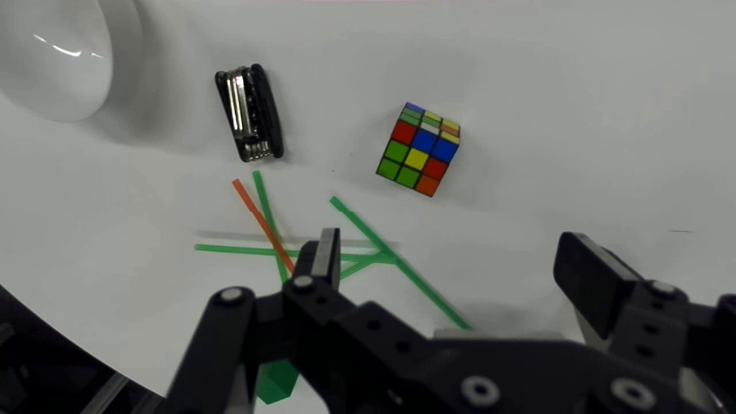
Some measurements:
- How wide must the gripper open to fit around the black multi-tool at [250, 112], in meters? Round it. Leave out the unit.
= 0.05
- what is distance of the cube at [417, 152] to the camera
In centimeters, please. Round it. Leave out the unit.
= 32
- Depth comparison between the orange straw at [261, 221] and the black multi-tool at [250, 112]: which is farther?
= orange straw
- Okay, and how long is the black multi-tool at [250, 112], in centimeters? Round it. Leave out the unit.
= 9
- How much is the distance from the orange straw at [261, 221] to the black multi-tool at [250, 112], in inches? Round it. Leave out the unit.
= 5
